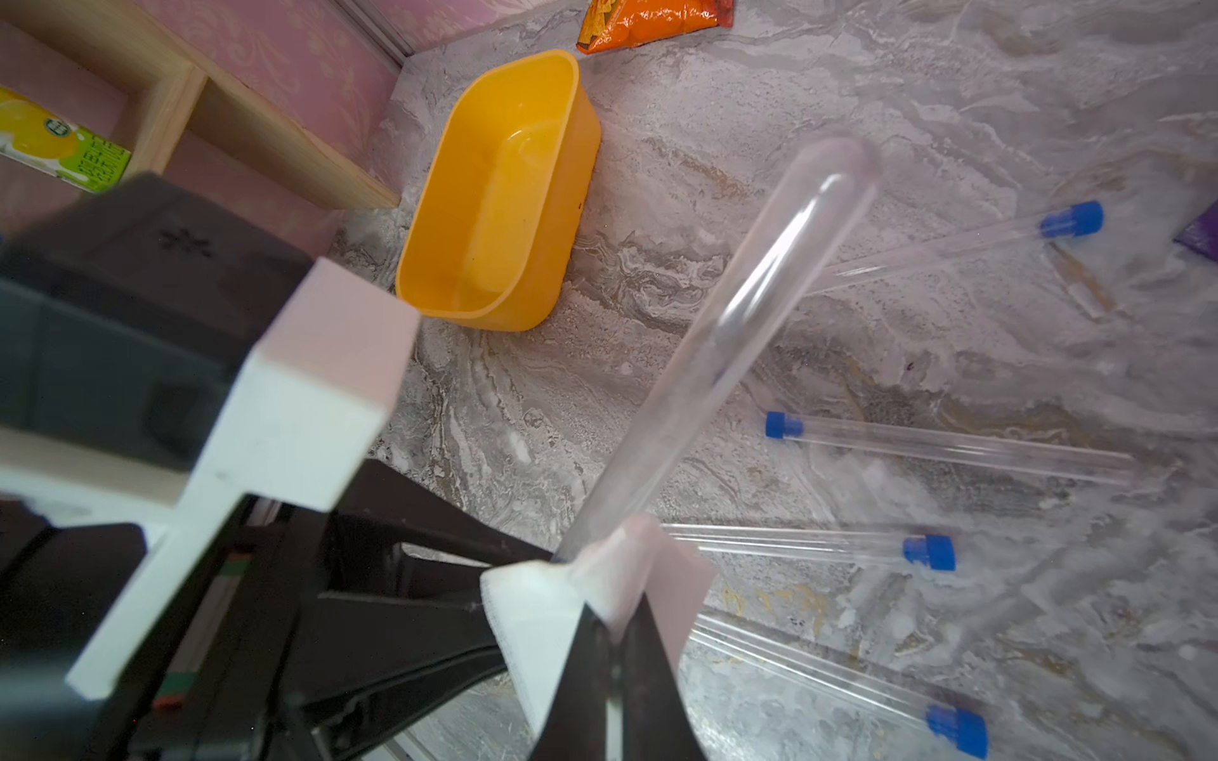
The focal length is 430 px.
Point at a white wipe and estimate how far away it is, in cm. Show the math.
Location: (535, 595)
Endpoints: (503, 655), (715, 574)
Span in the image = √((715 − 503)² + (655 − 574)²) = 227 px
Actual span ≈ 6.3 cm
Distance = focal length × actual span ÷ span in the image = 430 × 6.3 ÷ 227 = 11.9 cm
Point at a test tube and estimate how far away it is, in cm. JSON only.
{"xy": [1101, 466], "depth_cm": 20.1}
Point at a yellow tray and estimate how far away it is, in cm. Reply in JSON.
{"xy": [501, 204], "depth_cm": 46.5}
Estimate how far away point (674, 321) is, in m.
0.331
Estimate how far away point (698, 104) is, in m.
0.376
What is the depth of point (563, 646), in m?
0.109
